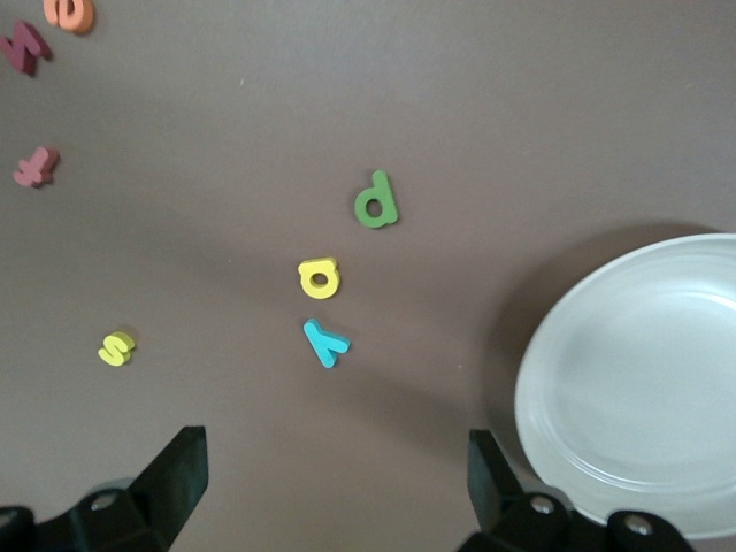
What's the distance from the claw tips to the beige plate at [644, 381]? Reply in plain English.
The fingertips are 218 mm from the beige plate at [644, 381].
